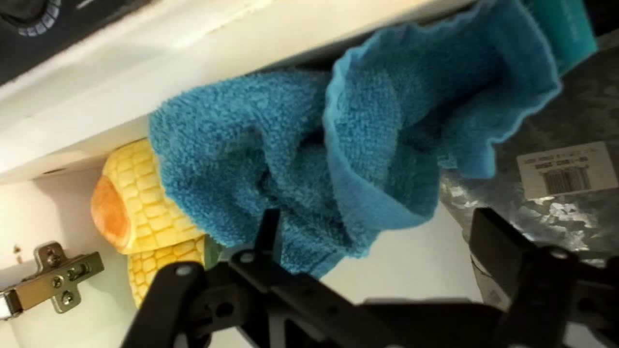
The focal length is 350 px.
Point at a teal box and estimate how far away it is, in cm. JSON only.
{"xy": [563, 34], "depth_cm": 12.0}
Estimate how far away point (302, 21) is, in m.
0.121
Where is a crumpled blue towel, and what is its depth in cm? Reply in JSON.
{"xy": [290, 159], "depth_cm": 14.2}
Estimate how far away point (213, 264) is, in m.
0.220
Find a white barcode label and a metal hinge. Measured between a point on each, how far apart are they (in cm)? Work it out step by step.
White barcode label: at (568, 168), depth ≈ 23.3 cm
Metal hinge: at (60, 283), depth ≈ 24.2 cm
Gap across the image ≈ 35.0 cm
Depth gap = 24.2 − 23.3 = 0.9 cm
Total distance = √(gap across the image² + depth gap²) = √(35.0² + 0.9²) = 35.0 cm
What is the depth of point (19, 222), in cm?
24.1
